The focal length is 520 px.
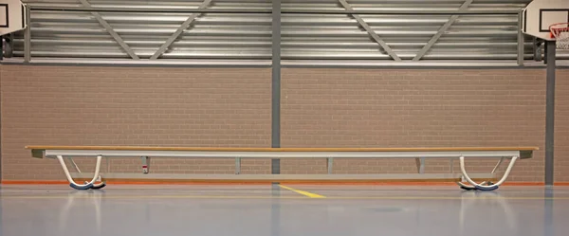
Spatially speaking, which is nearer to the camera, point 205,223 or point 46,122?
point 205,223

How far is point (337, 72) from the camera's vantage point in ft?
35.5

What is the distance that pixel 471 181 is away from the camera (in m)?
8.28

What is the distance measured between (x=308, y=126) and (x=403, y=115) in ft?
6.53

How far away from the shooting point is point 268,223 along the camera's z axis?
16.2ft

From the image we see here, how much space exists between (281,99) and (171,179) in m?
3.43

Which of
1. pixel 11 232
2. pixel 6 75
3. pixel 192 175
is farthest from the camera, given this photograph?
pixel 6 75

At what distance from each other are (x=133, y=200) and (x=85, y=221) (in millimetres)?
1911

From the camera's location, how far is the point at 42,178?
10.5m

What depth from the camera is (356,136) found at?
10828 mm

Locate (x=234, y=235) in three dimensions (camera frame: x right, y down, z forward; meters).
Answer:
(-0.41, 0.97, 4.30)

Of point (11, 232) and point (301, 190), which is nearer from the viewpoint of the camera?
point (11, 232)

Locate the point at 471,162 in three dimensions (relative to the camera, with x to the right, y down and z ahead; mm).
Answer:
(3905, 929, 10836)

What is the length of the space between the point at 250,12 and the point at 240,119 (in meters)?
2.26

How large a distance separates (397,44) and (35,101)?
7.59 meters

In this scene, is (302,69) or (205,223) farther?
(302,69)

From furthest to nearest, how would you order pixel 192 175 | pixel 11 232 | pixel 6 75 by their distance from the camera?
1. pixel 6 75
2. pixel 192 175
3. pixel 11 232

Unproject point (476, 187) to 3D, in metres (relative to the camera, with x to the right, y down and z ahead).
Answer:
(3.13, 1.13, 8.48)

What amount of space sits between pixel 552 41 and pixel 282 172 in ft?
20.2

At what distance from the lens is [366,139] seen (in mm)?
10820

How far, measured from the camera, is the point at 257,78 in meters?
10.7

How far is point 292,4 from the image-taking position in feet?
36.1

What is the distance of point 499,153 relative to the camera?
8109 mm
